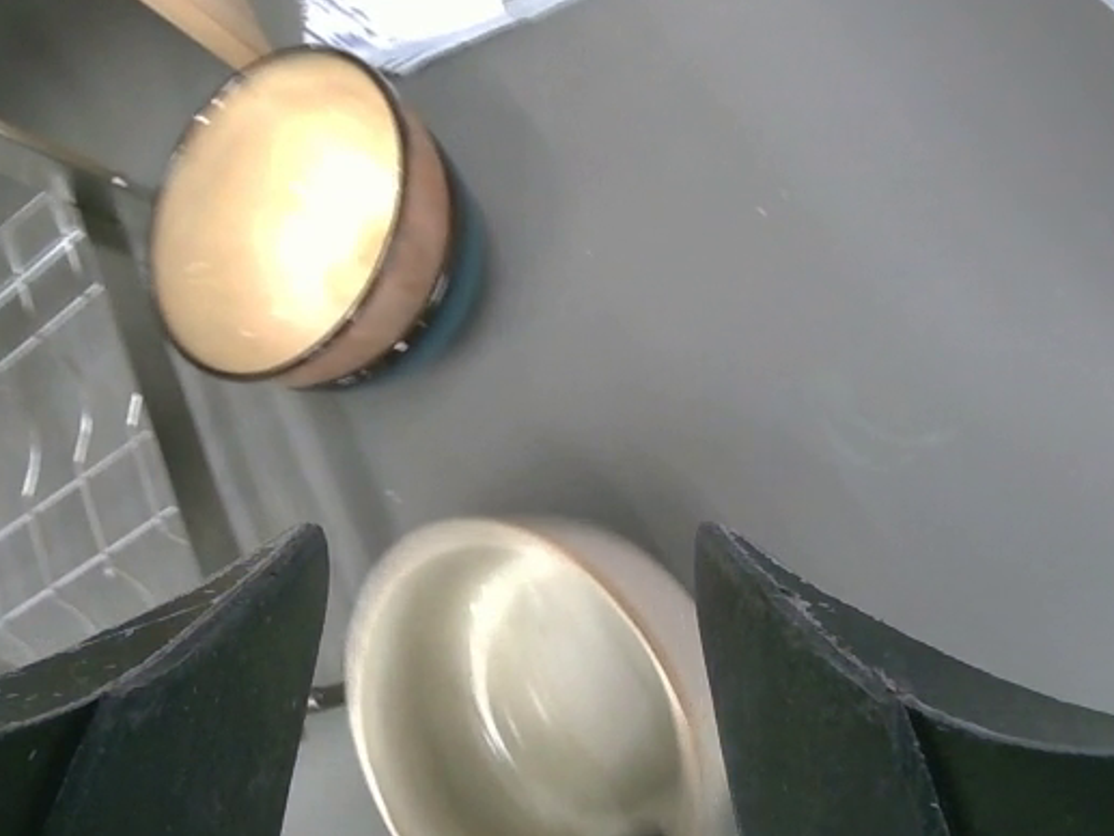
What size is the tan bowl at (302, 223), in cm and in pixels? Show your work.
Physical size ≈ 12.5 cm
Edges: (283, 383), (325, 49)
Size in the image = √((325 − 283)² + (383 − 49)²) = 337 px
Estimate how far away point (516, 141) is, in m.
0.39
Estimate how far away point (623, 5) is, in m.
0.38
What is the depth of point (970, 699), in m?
0.07
